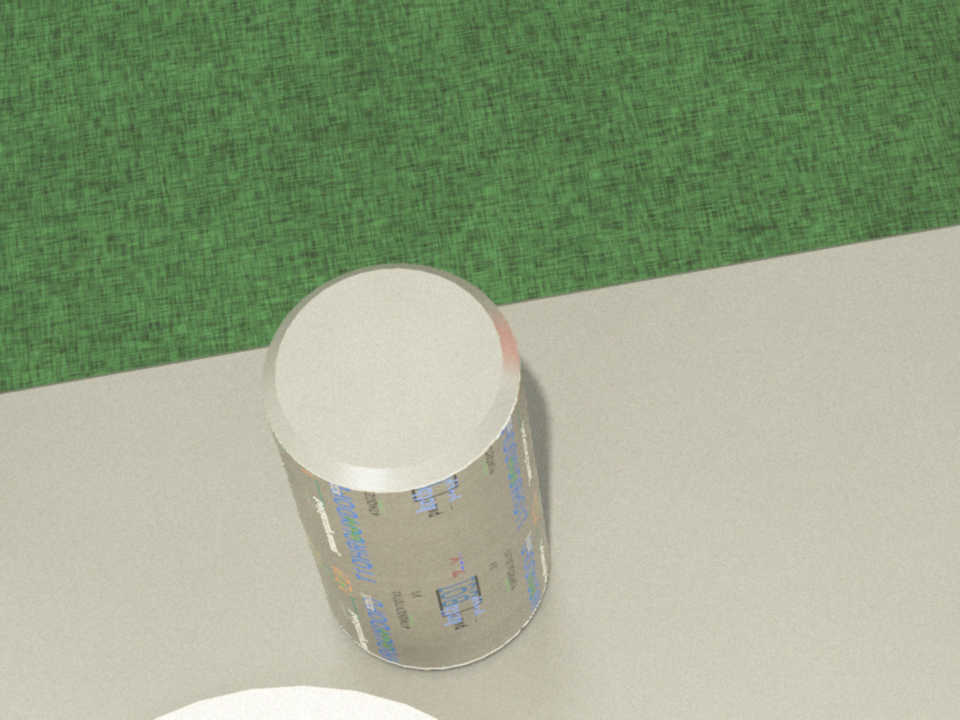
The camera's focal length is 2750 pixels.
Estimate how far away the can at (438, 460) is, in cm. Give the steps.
True size ≈ 6.4 cm
Edges: (291, 490), (532, 442)
Size in the image = √((532 - 291)² + (490 - 442)²) = 246 px
Distance from the camera = focal length · true size / size in the image = 2750 · 6.4 / 246 = 71.5 cm
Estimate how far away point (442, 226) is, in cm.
164.1
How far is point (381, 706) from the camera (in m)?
0.767
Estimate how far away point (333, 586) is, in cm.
75.9
